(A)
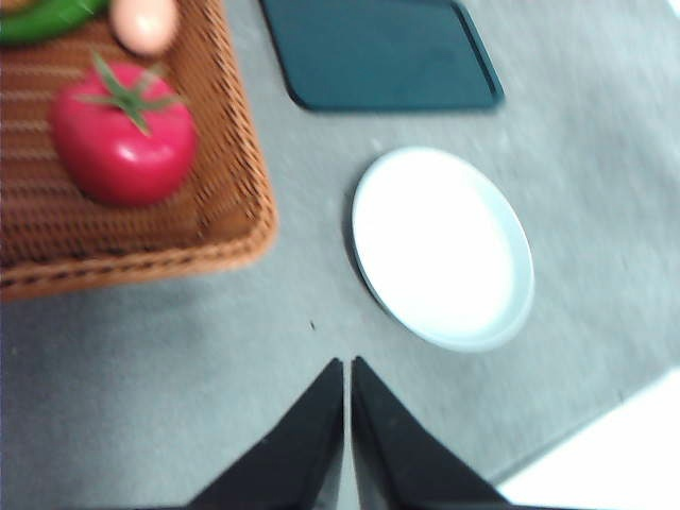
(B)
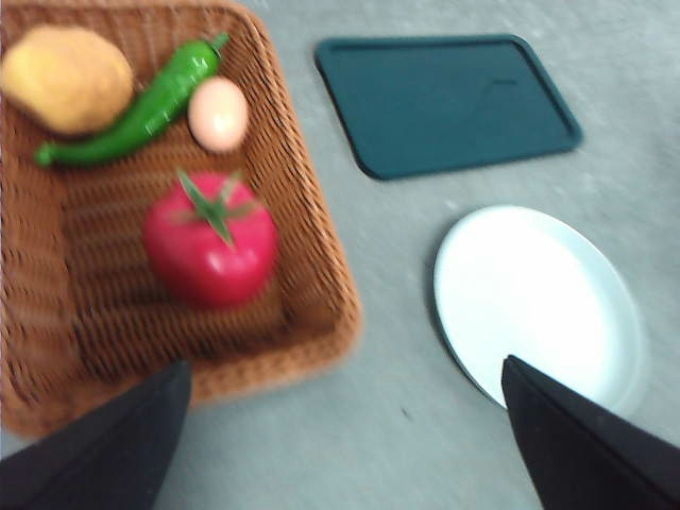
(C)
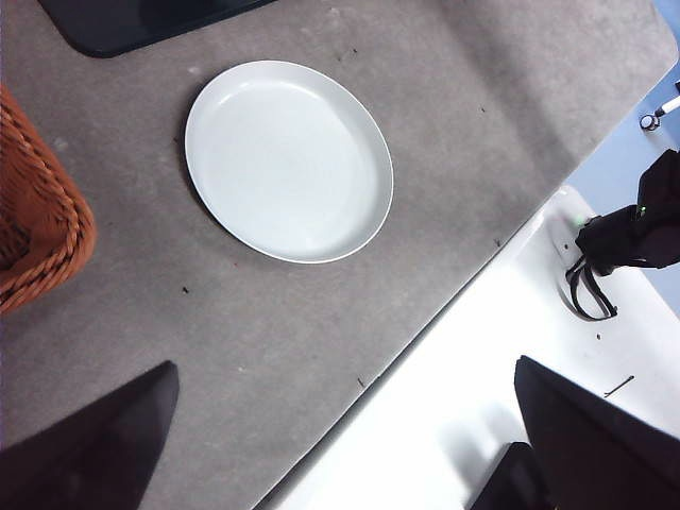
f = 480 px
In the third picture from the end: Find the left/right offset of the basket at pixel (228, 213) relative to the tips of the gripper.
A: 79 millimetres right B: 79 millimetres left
B

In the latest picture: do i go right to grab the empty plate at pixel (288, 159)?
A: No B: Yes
A

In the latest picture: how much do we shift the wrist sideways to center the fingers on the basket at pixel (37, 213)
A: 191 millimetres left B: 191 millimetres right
A

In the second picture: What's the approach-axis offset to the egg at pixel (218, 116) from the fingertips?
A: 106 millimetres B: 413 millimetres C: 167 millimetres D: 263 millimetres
D

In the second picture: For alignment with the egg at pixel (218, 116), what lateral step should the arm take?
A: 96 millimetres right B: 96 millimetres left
B

